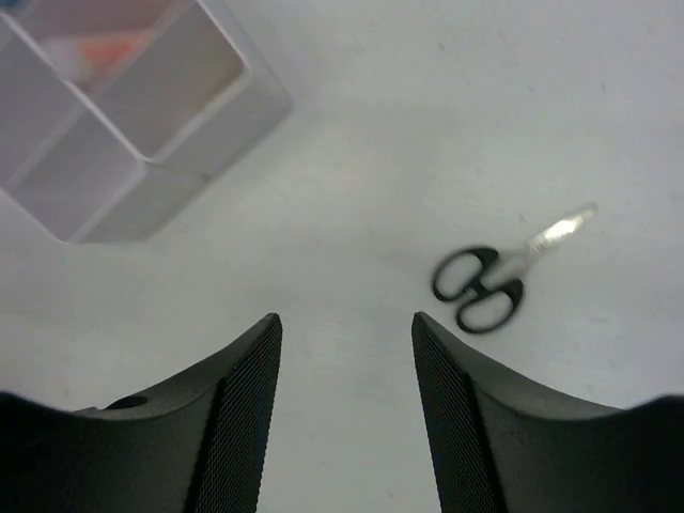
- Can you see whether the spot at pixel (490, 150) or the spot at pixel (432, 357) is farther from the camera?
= spot at pixel (490, 150)
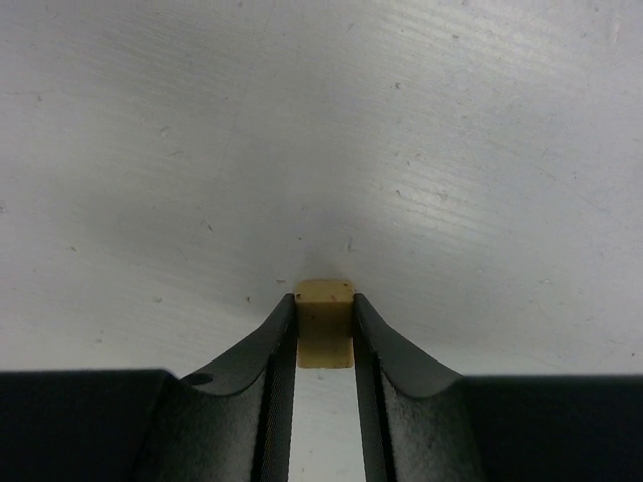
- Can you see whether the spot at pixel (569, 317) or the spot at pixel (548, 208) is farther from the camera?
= spot at pixel (569, 317)
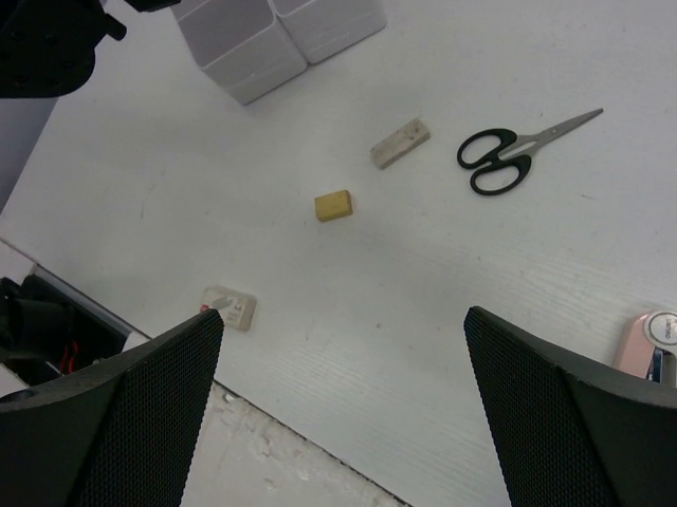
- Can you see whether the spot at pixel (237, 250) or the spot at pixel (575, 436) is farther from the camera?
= spot at pixel (237, 250)
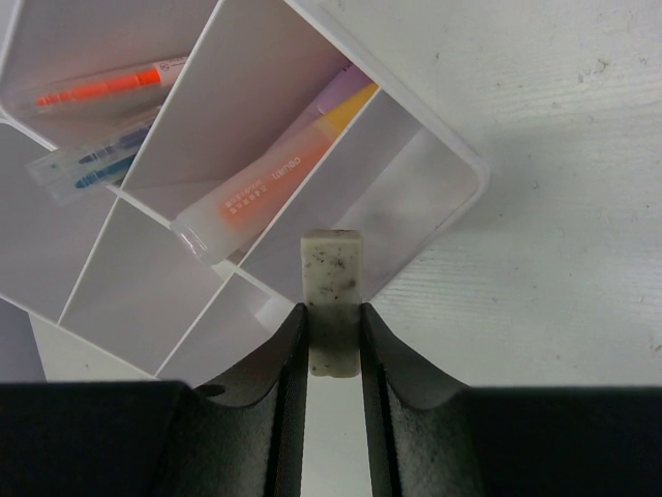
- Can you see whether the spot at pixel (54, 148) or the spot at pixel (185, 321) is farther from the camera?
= spot at pixel (185, 321)
